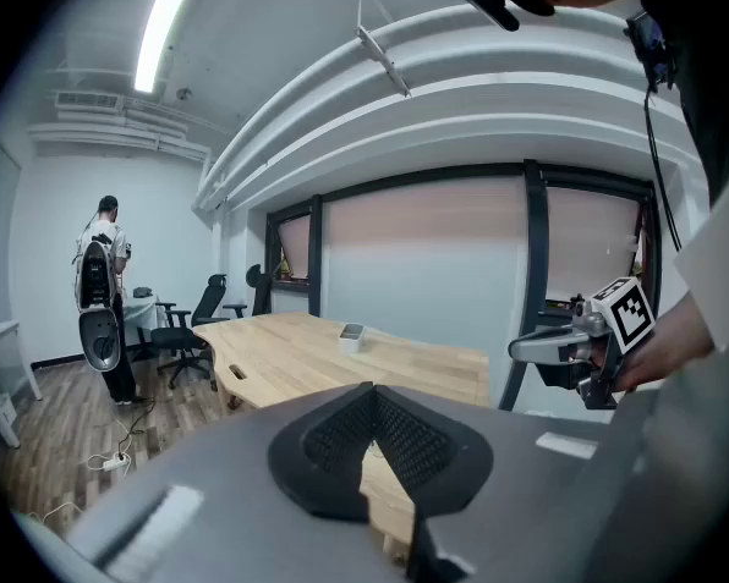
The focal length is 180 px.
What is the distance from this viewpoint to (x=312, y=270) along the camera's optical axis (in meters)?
1.73

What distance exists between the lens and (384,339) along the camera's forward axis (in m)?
0.90

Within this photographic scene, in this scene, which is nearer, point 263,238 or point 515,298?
point 515,298

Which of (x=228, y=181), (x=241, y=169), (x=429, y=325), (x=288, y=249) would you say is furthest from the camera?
(x=288, y=249)

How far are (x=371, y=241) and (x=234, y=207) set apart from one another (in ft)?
7.45

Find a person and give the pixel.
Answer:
(108, 215)

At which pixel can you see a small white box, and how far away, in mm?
(354, 336), 786 mm

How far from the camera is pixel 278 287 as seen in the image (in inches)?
87.92

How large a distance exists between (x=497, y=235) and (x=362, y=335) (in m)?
0.95

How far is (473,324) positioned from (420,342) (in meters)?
0.44

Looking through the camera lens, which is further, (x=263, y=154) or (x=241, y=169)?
(x=241, y=169)

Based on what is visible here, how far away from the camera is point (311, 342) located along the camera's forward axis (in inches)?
32.65

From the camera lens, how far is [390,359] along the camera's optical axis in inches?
27.00

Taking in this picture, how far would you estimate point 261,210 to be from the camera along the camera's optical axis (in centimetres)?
207.8

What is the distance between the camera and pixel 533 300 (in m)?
0.76

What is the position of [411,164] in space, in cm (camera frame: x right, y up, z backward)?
(30.3, 83.8, -105.3)

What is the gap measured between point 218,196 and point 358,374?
2.71 meters

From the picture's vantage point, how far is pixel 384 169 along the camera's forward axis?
1156 mm

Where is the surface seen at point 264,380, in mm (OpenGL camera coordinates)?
(-316, -281, -511)
